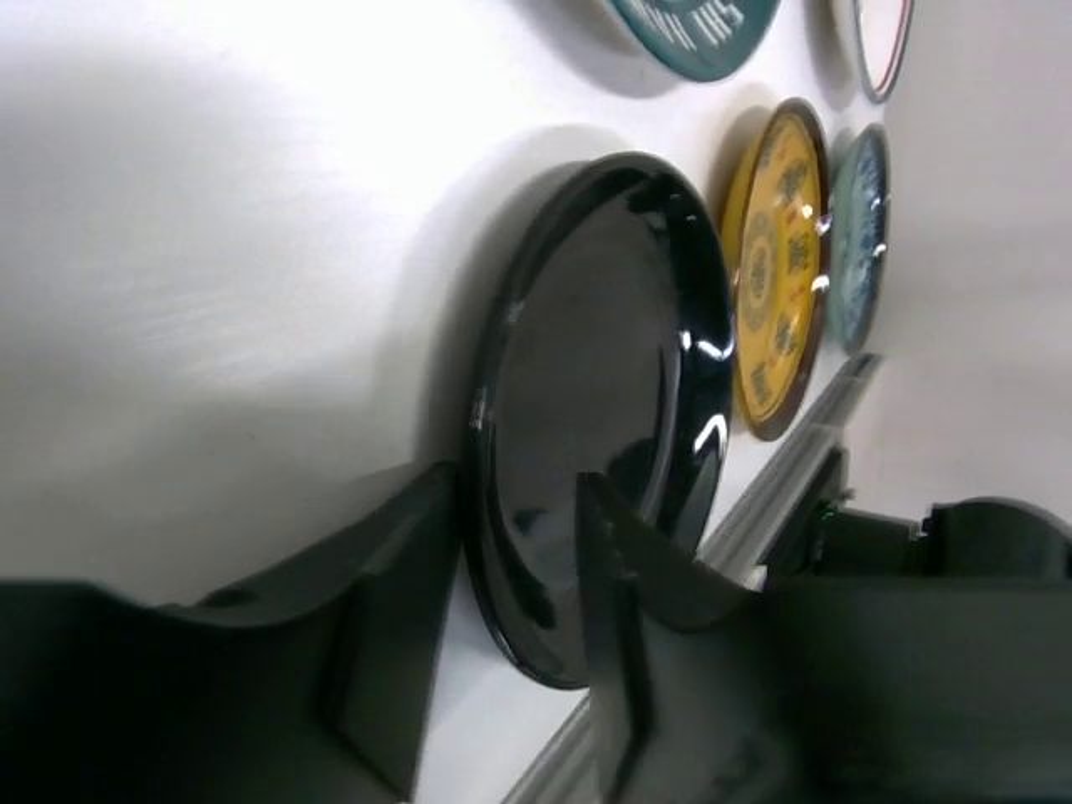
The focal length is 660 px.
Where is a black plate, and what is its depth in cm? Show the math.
Position in the image: (603, 335)
Edges: (560, 689), (636, 155)
Size in pixels = √((636 − 560)² + (689 − 155)²) = 539 px
True size ≈ 14.6 cm
Depth = focal length × true size ÷ size in pixels = 660 × 14.6 ÷ 539 = 17.9 cm
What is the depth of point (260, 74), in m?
0.104
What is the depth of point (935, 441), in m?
0.646
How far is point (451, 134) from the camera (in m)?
0.140
